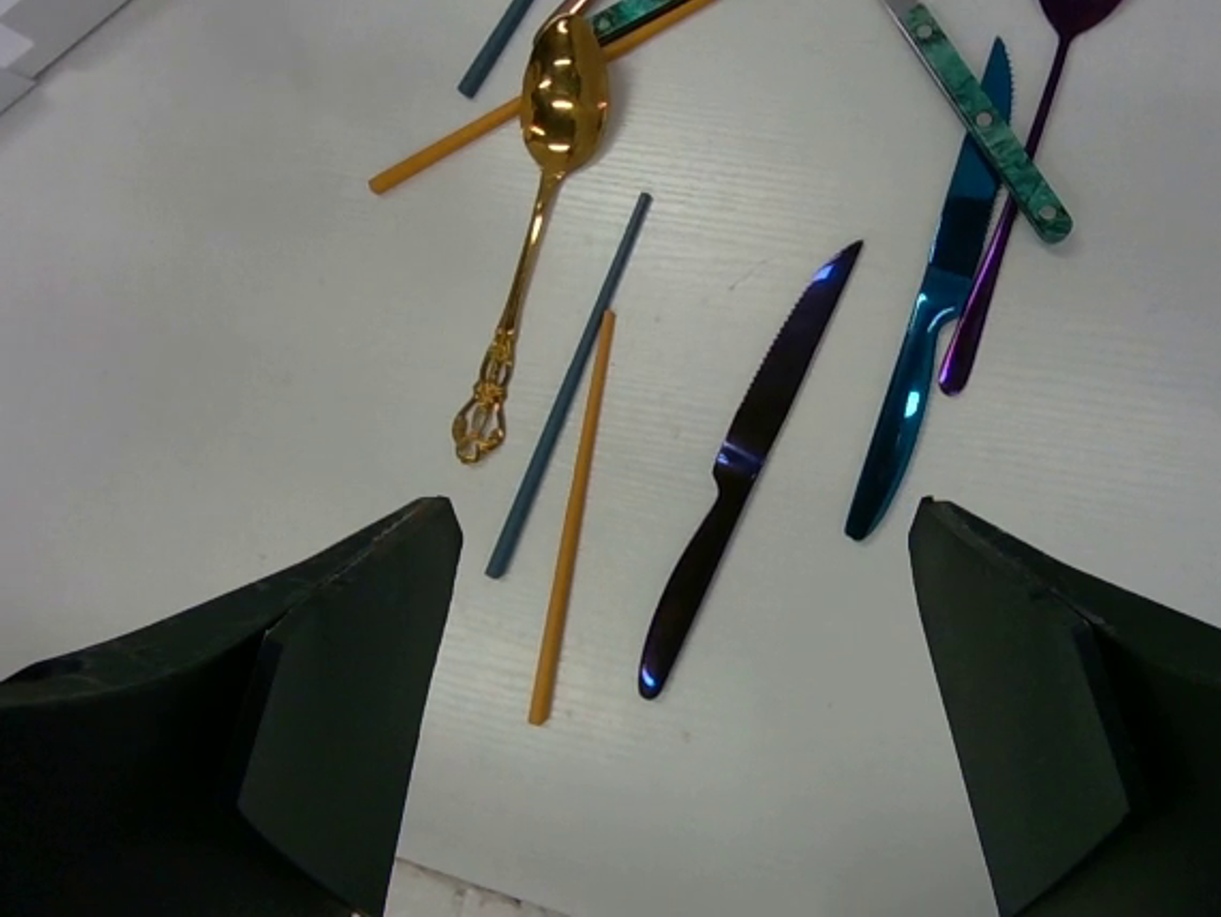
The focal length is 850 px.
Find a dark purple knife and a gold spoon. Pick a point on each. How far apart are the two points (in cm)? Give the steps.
Dark purple knife: at (778, 380), depth ≈ 35.9 cm
Gold spoon: at (564, 103), depth ≈ 36.4 cm
Gap in the image plane ≈ 15.0 cm
Depth gap = 36.4 - 35.9 = 0.5 cm
Total distance = sqrt(gap in the image plane^2 + depth gap^2) = sqrt(15.0^2 + 0.5^2) = 15.0 cm
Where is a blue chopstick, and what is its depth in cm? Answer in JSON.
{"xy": [506, 543], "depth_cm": 38.1}
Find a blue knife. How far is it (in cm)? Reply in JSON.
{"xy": [965, 226], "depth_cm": 34.4}
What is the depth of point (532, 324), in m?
0.387
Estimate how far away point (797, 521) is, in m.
0.356
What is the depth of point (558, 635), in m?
0.375
